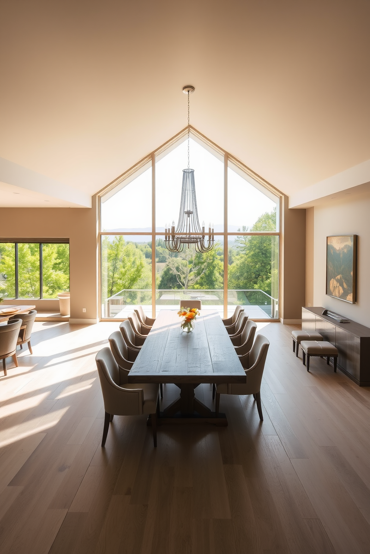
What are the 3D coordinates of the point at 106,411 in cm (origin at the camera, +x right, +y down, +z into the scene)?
(-80, 137, 368)

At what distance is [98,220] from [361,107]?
6714 mm

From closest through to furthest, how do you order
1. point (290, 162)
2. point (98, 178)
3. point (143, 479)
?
1. point (143, 479)
2. point (290, 162)
3. point (98, 178)

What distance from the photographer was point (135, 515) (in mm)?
2674

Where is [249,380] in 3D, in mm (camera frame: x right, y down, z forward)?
(704, 1137, 3949)

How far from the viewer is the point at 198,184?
30.3 ft

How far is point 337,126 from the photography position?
4.75 meters

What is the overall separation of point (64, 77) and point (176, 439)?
171 inches

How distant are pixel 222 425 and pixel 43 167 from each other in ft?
16.7

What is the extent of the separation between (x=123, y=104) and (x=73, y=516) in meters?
5.37

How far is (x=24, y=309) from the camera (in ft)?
24.2

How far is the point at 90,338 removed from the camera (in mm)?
7773

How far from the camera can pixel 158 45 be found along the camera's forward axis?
4.52 metres

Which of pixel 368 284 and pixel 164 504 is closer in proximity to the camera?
pixel 164 504

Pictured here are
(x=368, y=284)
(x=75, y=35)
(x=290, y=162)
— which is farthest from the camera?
(x=290, y=162)

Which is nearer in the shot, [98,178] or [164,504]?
[164,504]

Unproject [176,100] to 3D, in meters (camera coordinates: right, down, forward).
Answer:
(-0.16, -3.18, 6.49)

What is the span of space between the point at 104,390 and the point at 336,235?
5.39 meters

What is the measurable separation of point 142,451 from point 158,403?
88 cm

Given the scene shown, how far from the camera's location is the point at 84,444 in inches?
143

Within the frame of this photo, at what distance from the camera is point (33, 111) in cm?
463

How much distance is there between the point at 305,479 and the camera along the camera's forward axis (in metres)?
3.07
